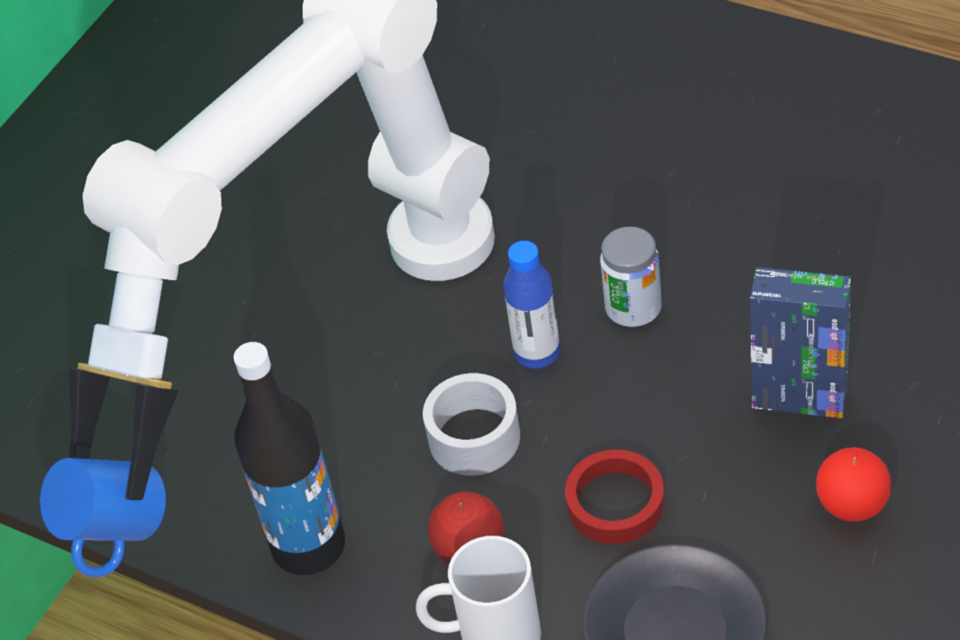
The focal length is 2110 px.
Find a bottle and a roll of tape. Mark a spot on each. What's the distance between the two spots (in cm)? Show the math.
Bottle: at (285, 470), depth: about 196.2 cm
Roll of tape: at (465, 399), depth: about 219.1 cm
Gap in the image plane: about 17.6 cm
Depth gap = 219.1 - 196.2 = 22.9 cm
Straight-line distance = sqrt(gap in the image plane^2 + depth gap^2) = sqrt(17.6^2 + 22.9^2) = 28.9 cm
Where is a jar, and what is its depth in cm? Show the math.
Pixel: (631, 276)
Edge pixels: (627, 227), (634, 325)
Size in the image = sqrt((634 - 627)^2 + (325 - 227)^2) = 98 px
Physical size: about 10.9 cm
Distance from the camera = focal length * physical size / size in the image = 2110 * 10.9 / 98 = 234.7 cm
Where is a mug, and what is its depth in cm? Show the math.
Pixel: (487, 582)
Edge pixels: (426, 588), (533, 588)
Size in the image = 533 - 426 = 107 px
Physical size: about 10.1 cm
Distance from the camera = focal length * physical size / size in the image = 2110 * 10.1 / 107 = 199.2 cm
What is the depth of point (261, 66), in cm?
202.0
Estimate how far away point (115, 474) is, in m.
2.00
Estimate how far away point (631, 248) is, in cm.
218.9
